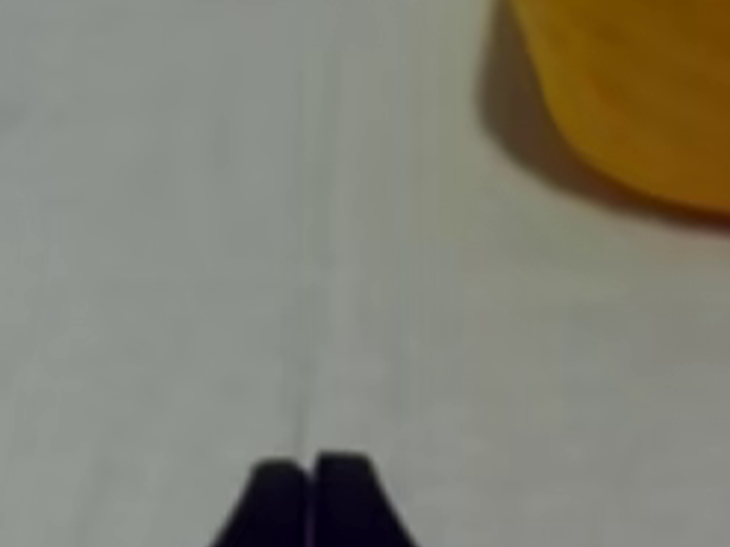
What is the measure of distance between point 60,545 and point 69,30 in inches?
9.01

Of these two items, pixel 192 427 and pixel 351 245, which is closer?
pixel 192 427

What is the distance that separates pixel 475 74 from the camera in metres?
0.41

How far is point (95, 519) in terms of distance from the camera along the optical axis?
0.976 feet

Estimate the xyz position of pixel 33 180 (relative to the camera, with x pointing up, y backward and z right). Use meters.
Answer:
(0.032, -0.385, -0.115)

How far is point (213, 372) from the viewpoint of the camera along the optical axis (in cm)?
32.8

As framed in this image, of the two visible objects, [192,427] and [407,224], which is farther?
[407,224]

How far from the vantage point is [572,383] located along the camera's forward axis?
0.32 meters

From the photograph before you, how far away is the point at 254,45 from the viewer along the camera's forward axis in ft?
1.40

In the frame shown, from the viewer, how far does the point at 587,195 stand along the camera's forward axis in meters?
0.37

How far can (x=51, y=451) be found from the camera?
312mm

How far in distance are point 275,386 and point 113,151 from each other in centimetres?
11.9

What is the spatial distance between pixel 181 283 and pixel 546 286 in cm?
11.1

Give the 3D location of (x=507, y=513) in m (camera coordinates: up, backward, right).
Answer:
(-0.063, -0.294, 0.037)

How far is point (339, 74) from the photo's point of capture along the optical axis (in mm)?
412

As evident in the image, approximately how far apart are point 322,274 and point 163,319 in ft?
0.17

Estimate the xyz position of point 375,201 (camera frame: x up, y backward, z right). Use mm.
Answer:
(23, -370, 3)

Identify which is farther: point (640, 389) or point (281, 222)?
point (281, 222)

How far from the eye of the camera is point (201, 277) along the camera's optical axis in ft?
1.16

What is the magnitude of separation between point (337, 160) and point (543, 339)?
0.325ft

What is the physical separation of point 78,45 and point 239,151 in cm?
9.4
